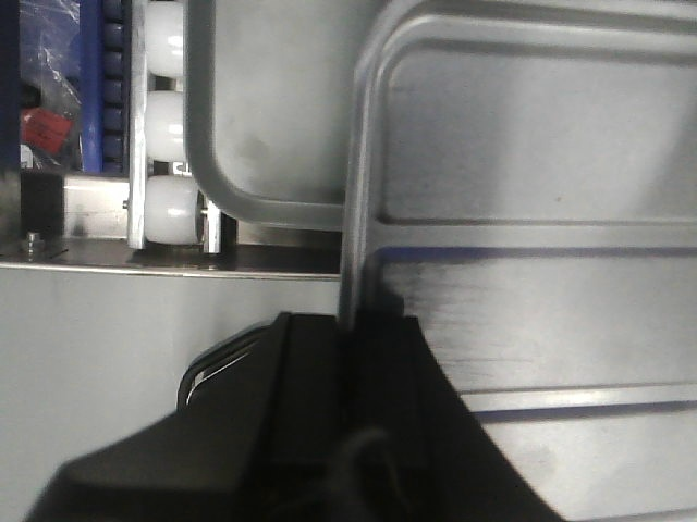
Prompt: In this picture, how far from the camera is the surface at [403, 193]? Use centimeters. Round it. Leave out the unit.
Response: 13

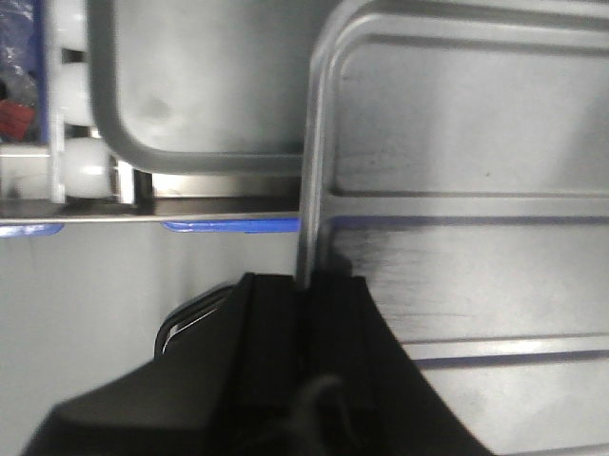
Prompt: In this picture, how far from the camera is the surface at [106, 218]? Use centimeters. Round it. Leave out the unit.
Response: 25

